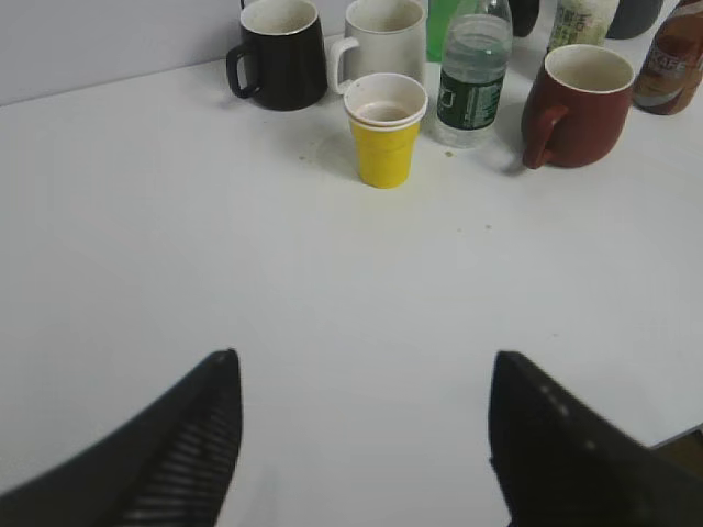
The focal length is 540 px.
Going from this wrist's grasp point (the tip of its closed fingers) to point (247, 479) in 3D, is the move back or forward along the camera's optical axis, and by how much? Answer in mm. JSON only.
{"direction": "forward", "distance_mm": 214}

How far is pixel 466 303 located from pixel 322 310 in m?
0.111

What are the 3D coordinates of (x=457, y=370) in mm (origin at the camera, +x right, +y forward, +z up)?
(74, 379, -88)

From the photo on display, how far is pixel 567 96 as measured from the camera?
1.498ft

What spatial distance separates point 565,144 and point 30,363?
467mm

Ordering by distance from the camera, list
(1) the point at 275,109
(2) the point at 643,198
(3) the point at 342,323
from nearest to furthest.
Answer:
(3) the point at 342,323 → (2) the point at 643,198 → (1) the point at 275,109

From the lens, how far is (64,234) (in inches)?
18.63

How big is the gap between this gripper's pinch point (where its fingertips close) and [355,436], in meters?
0.247

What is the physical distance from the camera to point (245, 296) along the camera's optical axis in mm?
425

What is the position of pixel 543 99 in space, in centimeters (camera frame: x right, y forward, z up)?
(16.8, 47.8, 12.8)

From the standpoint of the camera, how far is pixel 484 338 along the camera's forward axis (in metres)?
0.395

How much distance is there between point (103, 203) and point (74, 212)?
2.6 centimetres

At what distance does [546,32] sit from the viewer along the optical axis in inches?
26.52

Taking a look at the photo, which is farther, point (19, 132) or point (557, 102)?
point (19, 132)

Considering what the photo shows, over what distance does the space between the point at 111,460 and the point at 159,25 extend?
62.3cm

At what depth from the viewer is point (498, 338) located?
15.55 inches

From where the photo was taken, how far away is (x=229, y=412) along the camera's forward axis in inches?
4.29

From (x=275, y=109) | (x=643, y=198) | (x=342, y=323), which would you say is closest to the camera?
(x=342, y=323)

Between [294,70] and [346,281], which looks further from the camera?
[294,70]

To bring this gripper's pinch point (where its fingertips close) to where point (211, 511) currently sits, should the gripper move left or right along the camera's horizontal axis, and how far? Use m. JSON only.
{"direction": "left", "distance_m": 0.029}

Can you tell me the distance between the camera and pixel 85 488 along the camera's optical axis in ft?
0.226

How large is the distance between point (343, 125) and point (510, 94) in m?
0.188

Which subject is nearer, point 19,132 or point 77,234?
point 77,234

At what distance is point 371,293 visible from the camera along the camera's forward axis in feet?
1.392

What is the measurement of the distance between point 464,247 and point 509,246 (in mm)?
37

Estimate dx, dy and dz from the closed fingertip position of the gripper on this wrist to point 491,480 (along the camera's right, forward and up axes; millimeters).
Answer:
(82, 212, -108)

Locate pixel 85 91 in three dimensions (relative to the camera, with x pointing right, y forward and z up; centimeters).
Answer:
(-30.2, 61.7, 17.4)
